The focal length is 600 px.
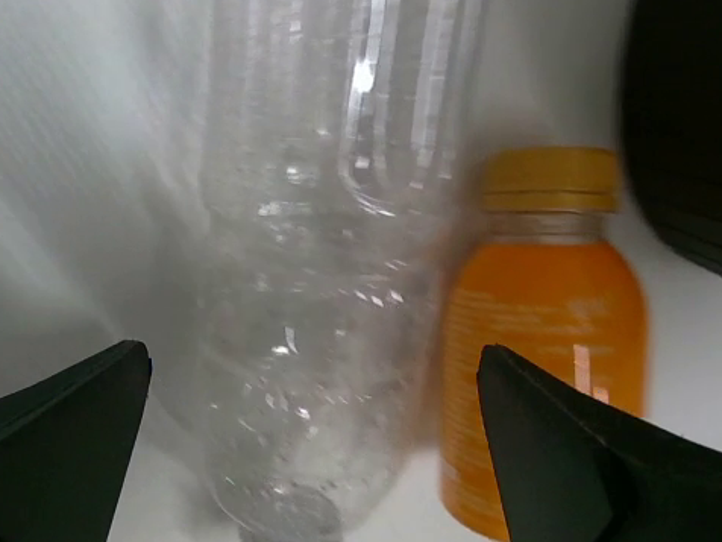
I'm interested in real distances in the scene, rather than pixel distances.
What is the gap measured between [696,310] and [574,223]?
5.40 inches

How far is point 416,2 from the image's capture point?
0.571ft

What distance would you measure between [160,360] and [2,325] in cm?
4.4

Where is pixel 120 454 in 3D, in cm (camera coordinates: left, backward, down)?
(5.4, -13.0, 4.1)

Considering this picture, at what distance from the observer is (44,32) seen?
0.14 m

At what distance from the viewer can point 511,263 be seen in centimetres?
17.7

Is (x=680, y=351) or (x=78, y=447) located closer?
(x=78, y=447)

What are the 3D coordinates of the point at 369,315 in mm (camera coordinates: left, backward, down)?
(-3, -200, 15)

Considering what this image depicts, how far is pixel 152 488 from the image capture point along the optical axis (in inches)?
7.45

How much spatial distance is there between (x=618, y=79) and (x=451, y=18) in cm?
7.1

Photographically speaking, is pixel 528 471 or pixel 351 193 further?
pixel 351 193

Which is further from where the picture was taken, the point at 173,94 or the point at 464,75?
the point at 464,75

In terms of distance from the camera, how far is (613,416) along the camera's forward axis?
9.6 centimetres

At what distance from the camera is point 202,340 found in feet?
0.59

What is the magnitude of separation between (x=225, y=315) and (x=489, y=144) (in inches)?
4.01

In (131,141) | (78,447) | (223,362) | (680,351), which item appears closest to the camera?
(78,447)

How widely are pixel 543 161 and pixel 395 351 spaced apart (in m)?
0.08

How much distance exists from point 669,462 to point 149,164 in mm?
137

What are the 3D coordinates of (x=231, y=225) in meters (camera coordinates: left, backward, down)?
(0.038, -0.173, -0.013)

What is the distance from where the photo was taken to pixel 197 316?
177 mm

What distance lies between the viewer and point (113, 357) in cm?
13.0

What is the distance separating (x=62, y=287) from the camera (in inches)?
6.24

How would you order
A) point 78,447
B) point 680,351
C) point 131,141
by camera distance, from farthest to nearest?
point 680,351, point 131,141, point 78,447
